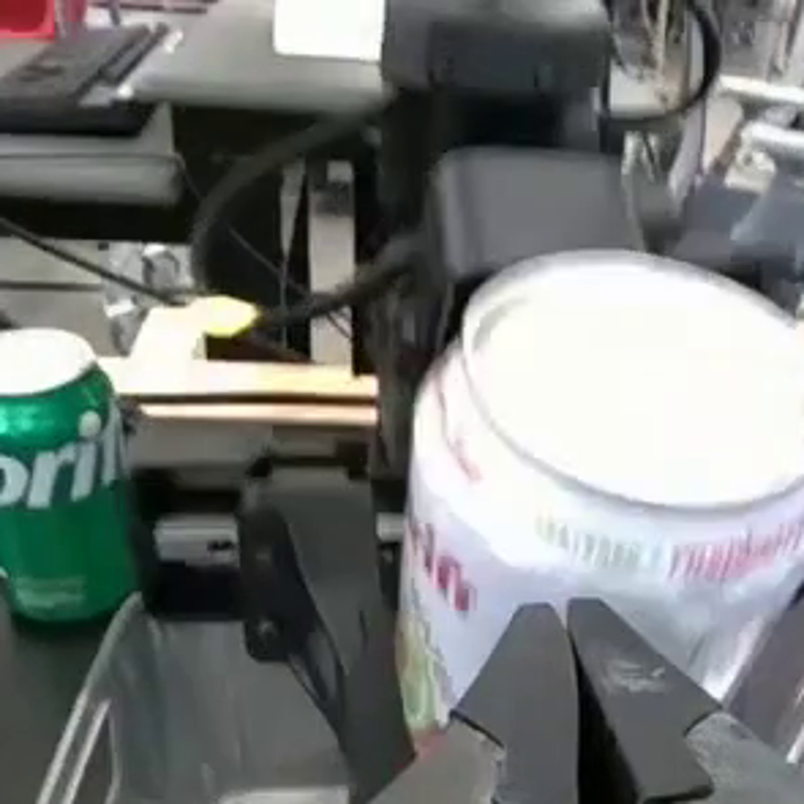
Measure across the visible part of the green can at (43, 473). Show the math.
True span ≈ 12.9 cm
Edges: (15, 329), (73, 621)
Span in pixels = √((73 − 15)² + (621 − 329)²) = 298 px
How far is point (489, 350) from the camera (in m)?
0.132
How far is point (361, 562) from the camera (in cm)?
19.2
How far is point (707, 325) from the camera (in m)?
0.138
